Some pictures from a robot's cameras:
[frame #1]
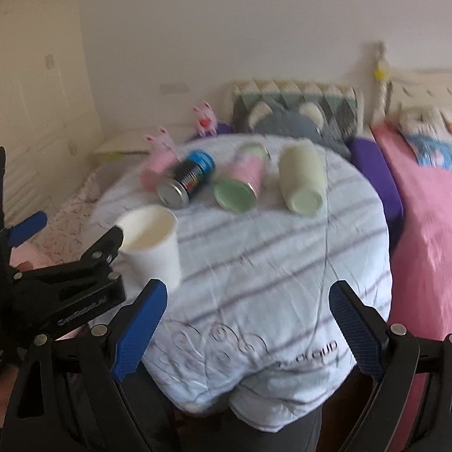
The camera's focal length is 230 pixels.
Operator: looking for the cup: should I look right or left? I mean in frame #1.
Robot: right
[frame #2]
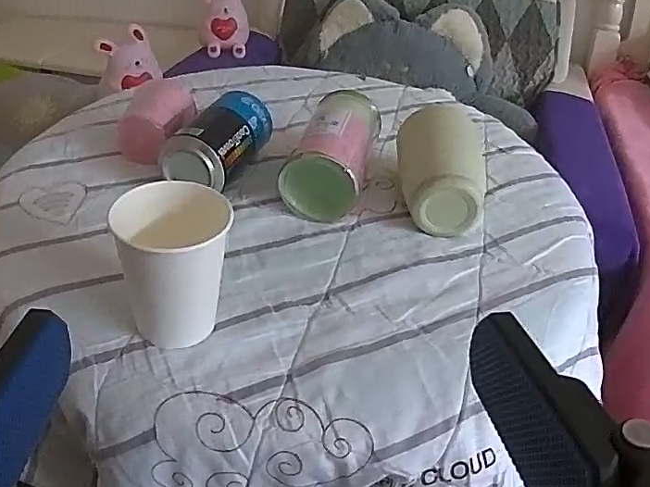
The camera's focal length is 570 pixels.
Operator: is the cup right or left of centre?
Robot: left
